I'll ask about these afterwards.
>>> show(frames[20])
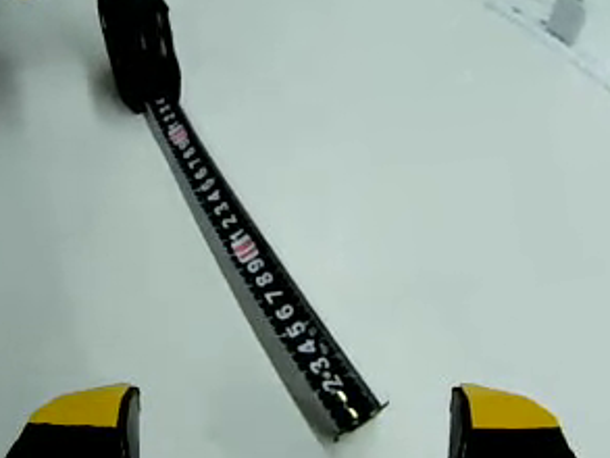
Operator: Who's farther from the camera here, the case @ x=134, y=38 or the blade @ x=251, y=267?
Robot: the case
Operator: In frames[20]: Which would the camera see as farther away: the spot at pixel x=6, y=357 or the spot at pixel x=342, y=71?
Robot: the spot at pixel x=342, y=71
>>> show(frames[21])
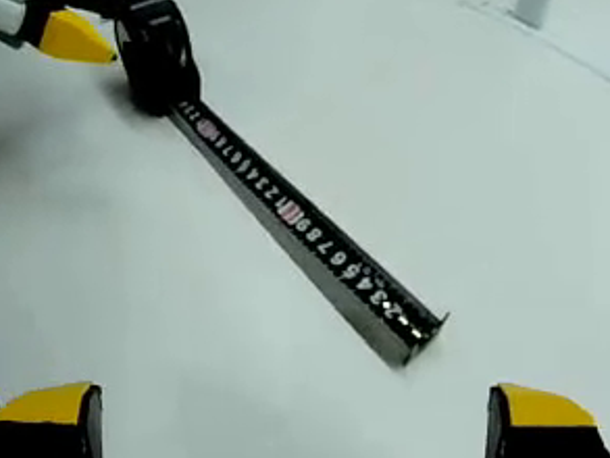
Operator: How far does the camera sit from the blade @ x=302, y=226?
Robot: 9.4 in
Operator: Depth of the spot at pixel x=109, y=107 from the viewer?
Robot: 12.8 in
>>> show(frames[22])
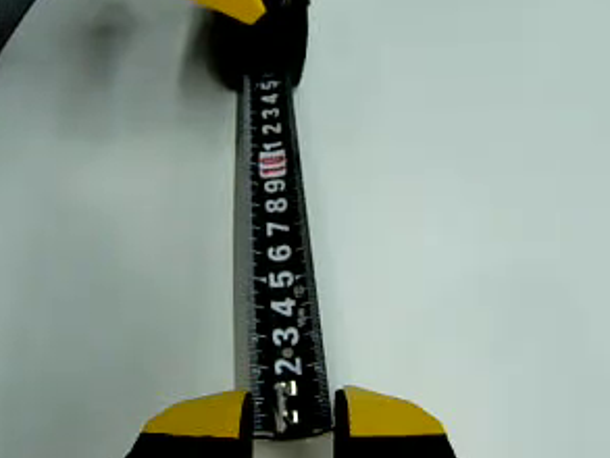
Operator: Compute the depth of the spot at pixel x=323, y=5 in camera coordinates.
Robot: 10.1 in
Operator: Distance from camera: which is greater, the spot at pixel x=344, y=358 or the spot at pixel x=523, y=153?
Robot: the spot at pixel x=523, y=153
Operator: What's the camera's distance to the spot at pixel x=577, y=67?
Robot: 9.4 in
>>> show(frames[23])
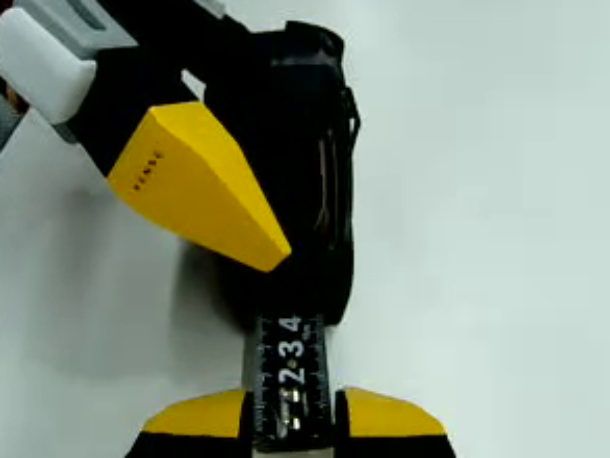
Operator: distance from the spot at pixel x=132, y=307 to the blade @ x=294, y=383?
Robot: 3.1 in
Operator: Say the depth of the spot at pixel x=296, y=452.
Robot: 5.2 in
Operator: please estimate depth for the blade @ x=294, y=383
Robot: 4.9 in
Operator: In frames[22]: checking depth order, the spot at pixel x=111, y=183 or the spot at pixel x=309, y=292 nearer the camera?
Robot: the spot at pixel x=309, y=292
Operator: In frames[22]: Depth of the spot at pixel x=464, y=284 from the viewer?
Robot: 6.5 in
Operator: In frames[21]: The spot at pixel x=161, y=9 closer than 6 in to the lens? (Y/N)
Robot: N
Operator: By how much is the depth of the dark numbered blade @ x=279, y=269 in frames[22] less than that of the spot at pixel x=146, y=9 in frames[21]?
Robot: 4.8 in
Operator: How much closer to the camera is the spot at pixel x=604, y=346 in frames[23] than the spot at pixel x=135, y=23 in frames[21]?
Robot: 4.9 in
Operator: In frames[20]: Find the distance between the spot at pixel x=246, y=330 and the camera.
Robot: 8.2 in
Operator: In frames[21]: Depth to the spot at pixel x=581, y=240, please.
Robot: 9.7 in
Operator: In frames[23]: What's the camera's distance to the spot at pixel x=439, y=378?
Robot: 5.8 in
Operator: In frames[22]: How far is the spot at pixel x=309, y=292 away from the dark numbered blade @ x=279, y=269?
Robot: 0.5 in
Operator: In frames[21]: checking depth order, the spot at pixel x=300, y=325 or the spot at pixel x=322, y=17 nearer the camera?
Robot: the spot at pixel x=300, y=325
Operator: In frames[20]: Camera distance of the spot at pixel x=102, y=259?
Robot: 8.8 in
